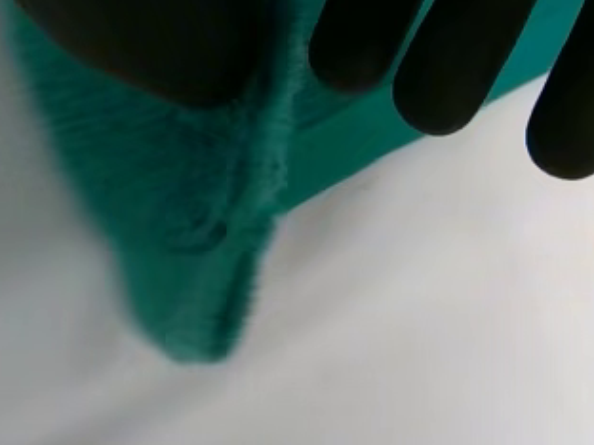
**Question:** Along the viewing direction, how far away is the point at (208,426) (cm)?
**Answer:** 19.8

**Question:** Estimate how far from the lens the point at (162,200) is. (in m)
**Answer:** 0.187

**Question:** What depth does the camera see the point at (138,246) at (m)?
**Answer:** 0.188

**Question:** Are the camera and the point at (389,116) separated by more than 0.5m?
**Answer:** No.

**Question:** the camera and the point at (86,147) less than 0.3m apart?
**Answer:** Yes.

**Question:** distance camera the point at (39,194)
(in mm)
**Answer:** 179

